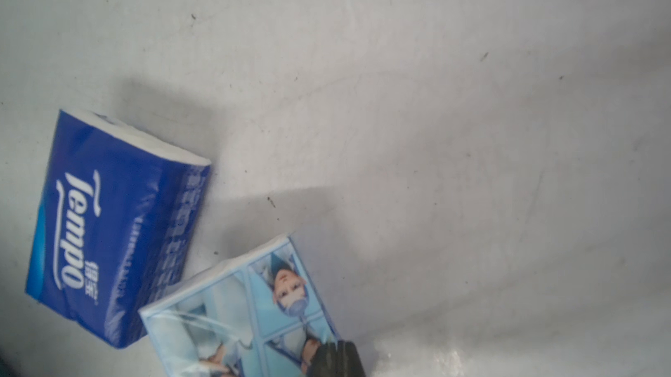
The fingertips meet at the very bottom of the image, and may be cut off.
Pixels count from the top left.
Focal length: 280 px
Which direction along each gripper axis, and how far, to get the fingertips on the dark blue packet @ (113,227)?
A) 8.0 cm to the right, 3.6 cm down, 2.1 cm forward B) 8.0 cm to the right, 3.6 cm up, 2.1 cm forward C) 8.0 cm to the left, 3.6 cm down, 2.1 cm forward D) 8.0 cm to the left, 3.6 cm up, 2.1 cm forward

D)

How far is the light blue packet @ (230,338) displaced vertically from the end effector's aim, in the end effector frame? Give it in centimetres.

1.7 cm up.

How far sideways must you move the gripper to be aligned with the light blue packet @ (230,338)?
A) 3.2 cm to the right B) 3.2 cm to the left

B)

